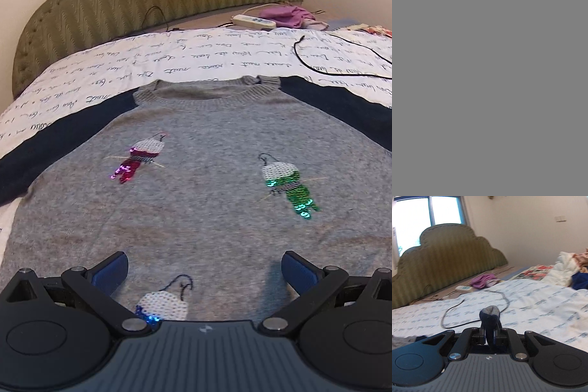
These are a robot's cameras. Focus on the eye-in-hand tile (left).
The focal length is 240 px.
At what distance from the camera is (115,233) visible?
0.182 m

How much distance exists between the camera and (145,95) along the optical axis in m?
0.316

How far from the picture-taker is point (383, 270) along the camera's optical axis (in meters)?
0.076

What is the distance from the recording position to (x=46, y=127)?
31.7 cm

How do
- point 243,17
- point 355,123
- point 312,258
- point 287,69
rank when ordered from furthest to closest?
point 243,17 > point 287,69 > point 355,123 > point 312,258

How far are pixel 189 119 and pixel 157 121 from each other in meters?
0.039

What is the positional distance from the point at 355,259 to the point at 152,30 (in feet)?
3.505

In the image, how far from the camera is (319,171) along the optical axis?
202 mm

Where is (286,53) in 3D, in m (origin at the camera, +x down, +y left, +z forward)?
(-0.290, -0.182, 0.405)

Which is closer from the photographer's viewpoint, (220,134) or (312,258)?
(312,258)

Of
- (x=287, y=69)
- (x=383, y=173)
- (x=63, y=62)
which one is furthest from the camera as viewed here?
(x=63, y=62)

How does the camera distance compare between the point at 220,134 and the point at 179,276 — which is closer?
the point at 179,276

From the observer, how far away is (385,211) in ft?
0.537

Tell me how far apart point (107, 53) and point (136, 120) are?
0.395 m

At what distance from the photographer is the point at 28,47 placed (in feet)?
1.911

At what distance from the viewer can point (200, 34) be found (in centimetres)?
51.2

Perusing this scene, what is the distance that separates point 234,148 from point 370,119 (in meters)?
0.192

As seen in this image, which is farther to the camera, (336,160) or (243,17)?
(243,17)

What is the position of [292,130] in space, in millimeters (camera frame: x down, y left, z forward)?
(-72, -105, 244)

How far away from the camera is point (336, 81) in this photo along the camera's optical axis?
1.036 feet

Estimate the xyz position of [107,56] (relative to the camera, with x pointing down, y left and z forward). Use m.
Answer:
(-0.349, 0.225, 0.504)

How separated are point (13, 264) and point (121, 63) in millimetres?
445

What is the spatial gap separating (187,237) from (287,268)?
78 mm
